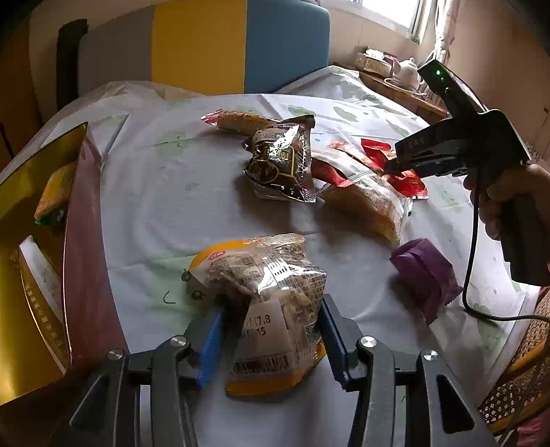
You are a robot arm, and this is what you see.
Along the camera's viewing axis, the long bread packet at (363,202) is 17.5 centimeters out.
From the lens, pixel (349,417) is about 8.1 centimeters away.
The estimated depth of the purple packet at (424,273) from the camera is 12.4 centimeters.
The estimated depth of the dark brown packet at (281,166) from the camera is 17.2 centimeters.
The camera is separated from pixel (238,224) by 16.2 centimeters.
